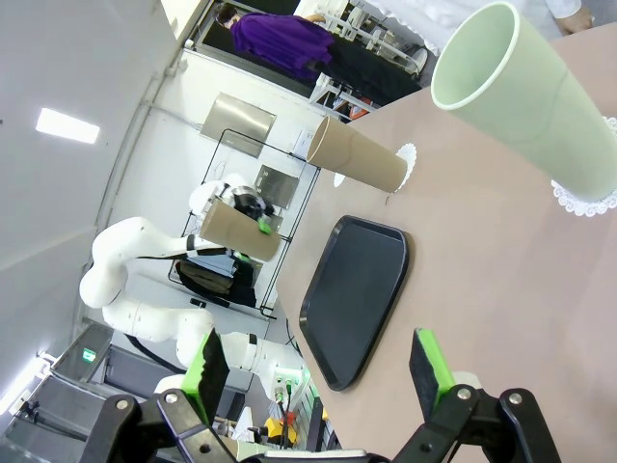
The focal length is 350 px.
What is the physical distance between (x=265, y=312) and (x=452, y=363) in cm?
422.5

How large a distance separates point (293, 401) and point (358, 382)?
57.1 centimetres

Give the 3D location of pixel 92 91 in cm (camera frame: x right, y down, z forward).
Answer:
(-191.8, -129.8, 241.3)

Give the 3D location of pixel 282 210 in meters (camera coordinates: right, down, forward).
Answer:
(-0.380, -0.376, 4.323)

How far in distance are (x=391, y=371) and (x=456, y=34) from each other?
1.210 ft

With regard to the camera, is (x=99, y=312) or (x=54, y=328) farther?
(x=99, y=312)

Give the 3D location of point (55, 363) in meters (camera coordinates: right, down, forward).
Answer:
(-2.871, 1.356, 2.977)

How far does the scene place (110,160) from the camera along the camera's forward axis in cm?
337.2

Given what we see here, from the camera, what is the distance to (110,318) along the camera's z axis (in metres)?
0.855

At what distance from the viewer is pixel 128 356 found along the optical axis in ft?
13.759

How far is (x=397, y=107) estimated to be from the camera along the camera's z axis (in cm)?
70.5

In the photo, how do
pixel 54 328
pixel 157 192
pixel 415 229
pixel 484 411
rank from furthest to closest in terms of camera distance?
1. pixel 157 192
2. pixel 54 328
3. pixel 415 229
4. pixel 484 411

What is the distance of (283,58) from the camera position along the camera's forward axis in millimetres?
2256

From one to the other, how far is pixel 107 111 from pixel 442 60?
3581 mm

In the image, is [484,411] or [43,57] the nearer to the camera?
[484,411]

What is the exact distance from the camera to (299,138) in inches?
167.57

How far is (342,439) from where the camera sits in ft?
1.450

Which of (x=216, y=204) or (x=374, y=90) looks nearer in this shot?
(x=216, y=204)

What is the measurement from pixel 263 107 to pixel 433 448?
4460 millimetres

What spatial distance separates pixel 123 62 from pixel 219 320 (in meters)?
3.202

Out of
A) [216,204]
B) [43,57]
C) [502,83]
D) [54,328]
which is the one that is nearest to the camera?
[502,83]

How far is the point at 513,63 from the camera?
5.74 inches

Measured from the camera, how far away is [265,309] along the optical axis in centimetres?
441.2
